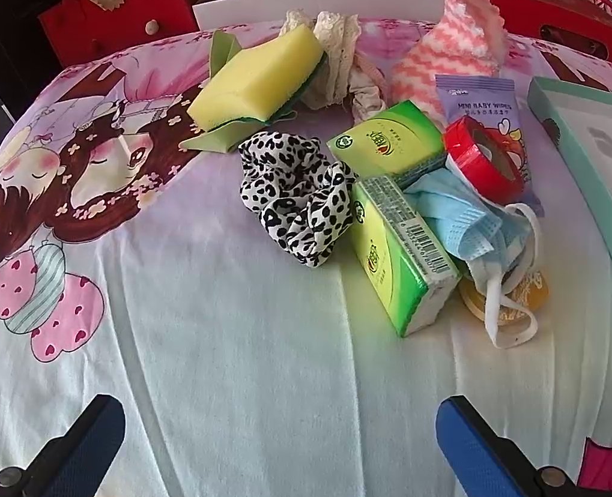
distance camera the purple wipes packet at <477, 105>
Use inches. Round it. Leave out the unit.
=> 9
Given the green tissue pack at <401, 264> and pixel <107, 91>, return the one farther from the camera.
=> pixel <107, 91>
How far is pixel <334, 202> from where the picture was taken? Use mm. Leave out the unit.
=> 170
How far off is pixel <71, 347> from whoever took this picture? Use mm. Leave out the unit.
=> 188
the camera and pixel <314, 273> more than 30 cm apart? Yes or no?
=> No
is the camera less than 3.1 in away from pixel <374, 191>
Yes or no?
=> No
